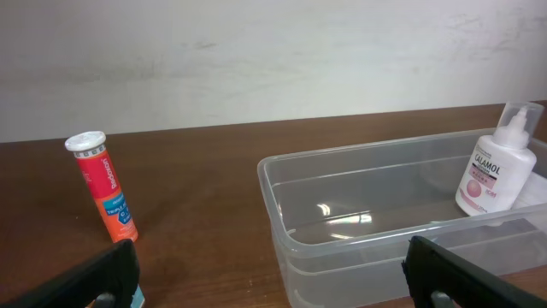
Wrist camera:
After mirroring the image top-to-bottom, is the small bottle near column 502, row 162 on the left or right side?
=> right
If a left-to-right scan line sweeps across the photo, does it pass the gripper after or before the small bottle near column 502, row 162?
=> before
